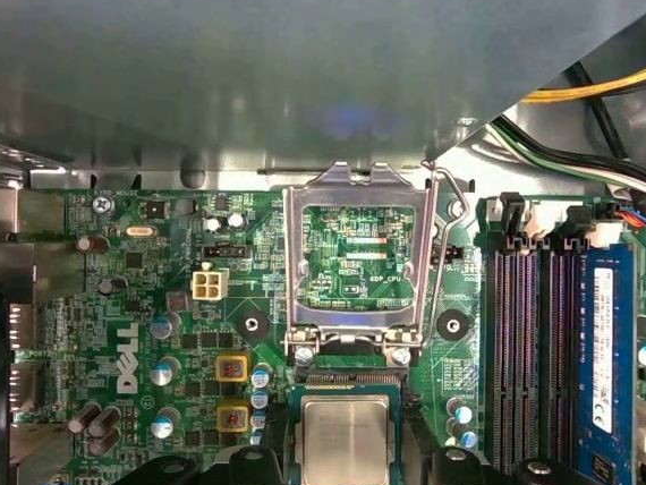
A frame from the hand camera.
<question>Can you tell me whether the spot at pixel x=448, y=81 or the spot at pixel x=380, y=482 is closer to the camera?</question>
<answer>The spot at pixel x=448, y=81.</answer>
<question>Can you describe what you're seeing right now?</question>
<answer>I see the inside of a computer with a green motherboard, an open processor socket bracket, a processor near the bottom, and memory slots on the right.</answer>
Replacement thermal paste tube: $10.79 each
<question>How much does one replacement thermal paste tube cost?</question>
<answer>$10.79</answer>
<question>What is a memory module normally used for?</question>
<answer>It temporarily stores data that the computer is actively working with.</answer>
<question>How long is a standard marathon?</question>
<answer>A standard marathon is about 42.2 kilometres long.</answer>
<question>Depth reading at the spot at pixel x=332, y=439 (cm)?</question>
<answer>Approximately 15 centimetres.</answer>
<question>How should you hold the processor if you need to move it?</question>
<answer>I should grip it gently by its edges and avoid touching its contacts.</answer>
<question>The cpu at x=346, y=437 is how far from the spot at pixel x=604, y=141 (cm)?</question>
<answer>Approximately 15 centimetres.</answer>
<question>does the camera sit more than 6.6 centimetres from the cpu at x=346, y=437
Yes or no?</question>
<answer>Yes.</answer>
